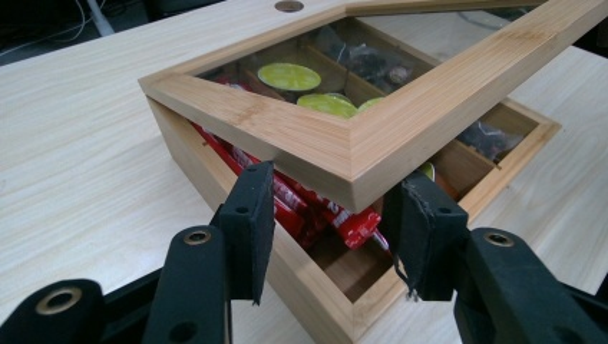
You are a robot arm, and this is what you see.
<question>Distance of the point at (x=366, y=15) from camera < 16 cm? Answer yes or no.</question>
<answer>No.</answer>
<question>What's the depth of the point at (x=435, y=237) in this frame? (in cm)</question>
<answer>7.0</answer>
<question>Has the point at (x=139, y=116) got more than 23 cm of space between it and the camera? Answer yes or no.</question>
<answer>Yes.</answer>
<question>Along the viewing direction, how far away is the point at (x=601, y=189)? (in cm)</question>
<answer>28.8</answer>
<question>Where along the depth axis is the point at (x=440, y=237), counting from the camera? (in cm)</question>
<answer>7.1</answer>
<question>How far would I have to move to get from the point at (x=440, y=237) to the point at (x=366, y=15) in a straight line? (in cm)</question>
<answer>31.5</answer>
